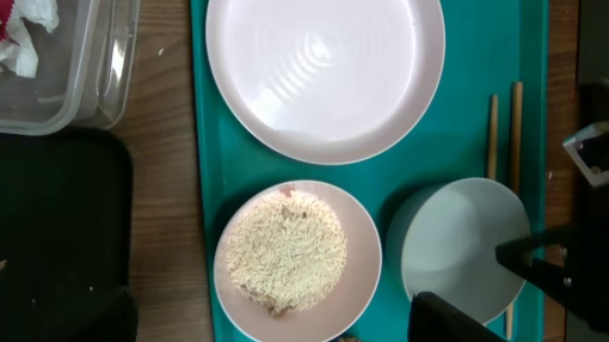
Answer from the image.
Relative to the photo, should the white bowl at column 301, row 330 be pushed down or up so it arrives at the plate at column 327, row 30?
A. down
B. up
=> B
Determine whether the white bowl at column 301, row 330 lies to the left or right of the gripper fingers in image coordinates.
A. right
B. left
=> A
Please indicate whether the plate at column 327, row 30 is to the right or left of the gripper jaws in the image.
A. right
B. left
=> A
